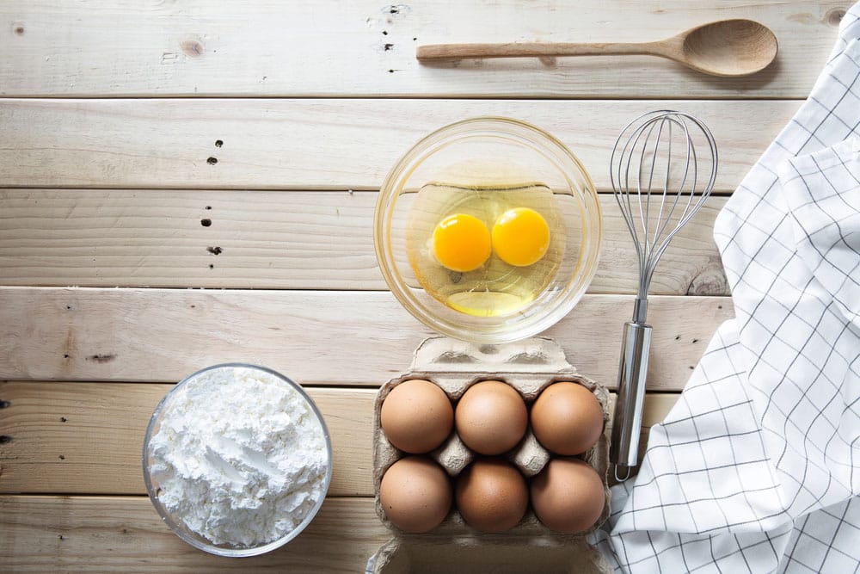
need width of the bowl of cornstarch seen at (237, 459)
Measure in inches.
~4.5 in
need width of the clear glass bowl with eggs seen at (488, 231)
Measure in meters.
~0.146 m
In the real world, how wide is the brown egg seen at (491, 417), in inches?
~1.7 in
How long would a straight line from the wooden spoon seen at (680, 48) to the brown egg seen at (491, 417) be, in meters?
~0.275 m
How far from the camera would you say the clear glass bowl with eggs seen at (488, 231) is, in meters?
~0.533 m
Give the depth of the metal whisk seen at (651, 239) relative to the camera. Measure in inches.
~21.9 in
